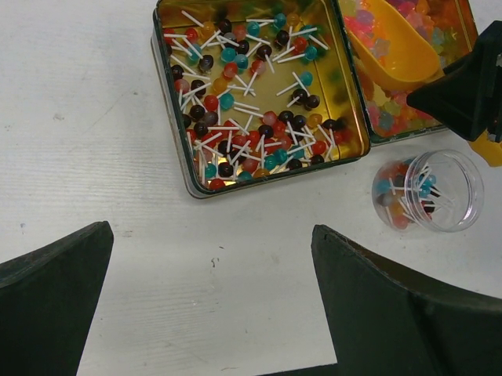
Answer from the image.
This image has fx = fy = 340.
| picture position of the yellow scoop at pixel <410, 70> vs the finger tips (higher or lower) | higher |
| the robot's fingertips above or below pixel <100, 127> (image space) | below |
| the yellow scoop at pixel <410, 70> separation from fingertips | 29.8 centimetres |
